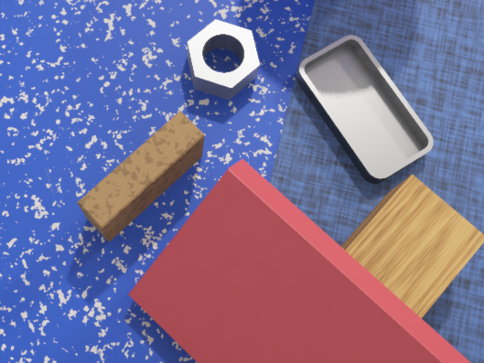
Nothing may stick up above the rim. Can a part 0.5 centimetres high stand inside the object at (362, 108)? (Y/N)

Y.

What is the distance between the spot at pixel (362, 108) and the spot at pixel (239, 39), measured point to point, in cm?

About 7.1 centimetres.

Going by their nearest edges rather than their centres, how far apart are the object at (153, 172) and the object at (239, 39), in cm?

About 2.6 centimetres.

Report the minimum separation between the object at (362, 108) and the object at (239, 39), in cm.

About 2.0 centimetres.

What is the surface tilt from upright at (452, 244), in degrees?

About 90°.

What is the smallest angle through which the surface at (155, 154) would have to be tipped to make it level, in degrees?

About 0°.

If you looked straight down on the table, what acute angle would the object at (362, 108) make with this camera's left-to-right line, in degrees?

About 58°.

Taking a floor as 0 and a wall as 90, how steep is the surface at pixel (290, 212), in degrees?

About 49°.

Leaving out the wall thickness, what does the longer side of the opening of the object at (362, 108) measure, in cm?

About 6.6 centimetres.

